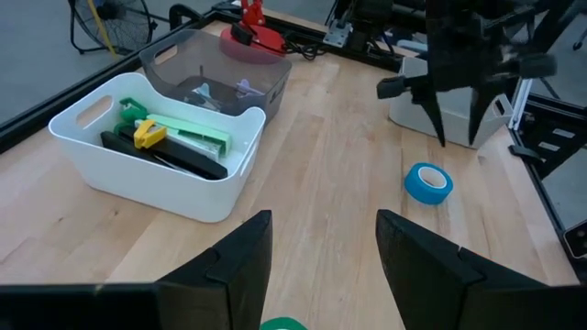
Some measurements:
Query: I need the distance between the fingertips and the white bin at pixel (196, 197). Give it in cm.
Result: Distance is 22.0 centimeters.
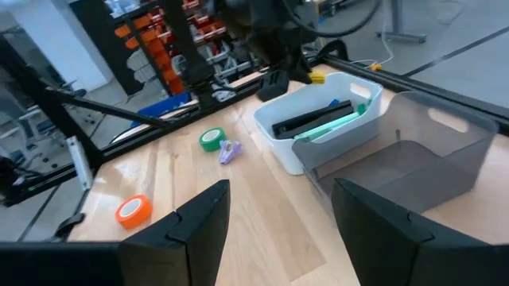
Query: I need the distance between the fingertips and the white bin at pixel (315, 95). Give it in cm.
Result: Distance is 43.0 centimeters.
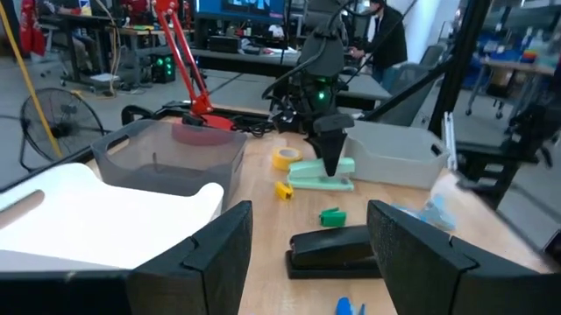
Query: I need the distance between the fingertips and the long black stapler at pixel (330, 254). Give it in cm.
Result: Distance is 21.7 centimeters.
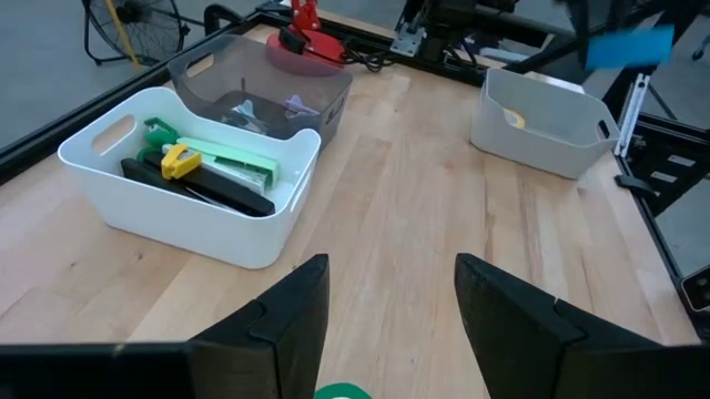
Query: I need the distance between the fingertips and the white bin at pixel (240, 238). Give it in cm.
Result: Distance is 21.8 centimeters.
